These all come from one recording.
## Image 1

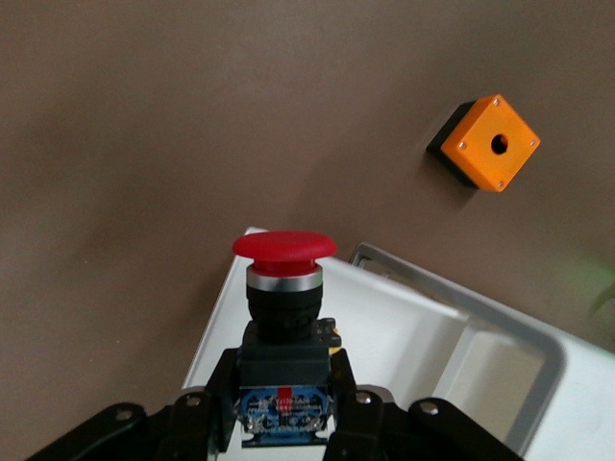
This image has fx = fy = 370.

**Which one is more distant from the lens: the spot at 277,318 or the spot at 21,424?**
spot at 21,424

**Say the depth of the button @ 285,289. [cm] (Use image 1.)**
12.5

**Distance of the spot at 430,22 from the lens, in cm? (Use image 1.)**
41.6

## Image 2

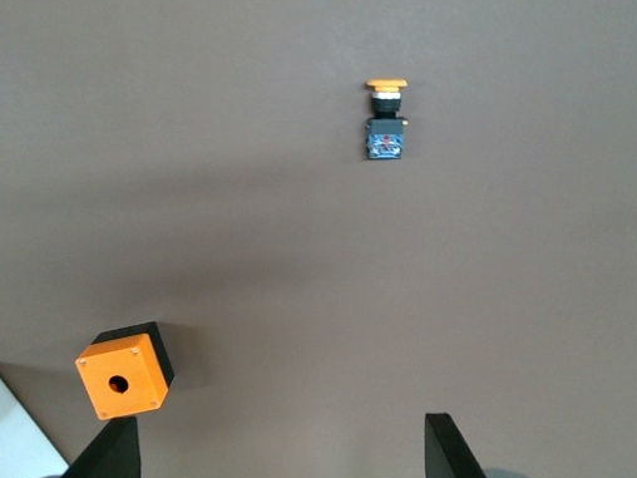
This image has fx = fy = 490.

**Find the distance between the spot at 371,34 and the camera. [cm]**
48.3

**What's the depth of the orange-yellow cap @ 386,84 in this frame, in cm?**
46.8

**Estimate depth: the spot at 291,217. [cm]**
53.1

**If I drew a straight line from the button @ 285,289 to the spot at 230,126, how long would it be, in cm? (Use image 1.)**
30.9

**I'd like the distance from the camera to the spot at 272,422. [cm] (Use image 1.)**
13.1

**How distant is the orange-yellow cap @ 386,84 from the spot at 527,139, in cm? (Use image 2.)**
16.7

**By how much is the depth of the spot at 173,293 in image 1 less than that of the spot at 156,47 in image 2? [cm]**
6.8

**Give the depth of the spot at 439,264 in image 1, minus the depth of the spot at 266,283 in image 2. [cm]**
-7.2

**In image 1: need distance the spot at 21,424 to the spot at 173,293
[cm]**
21.8

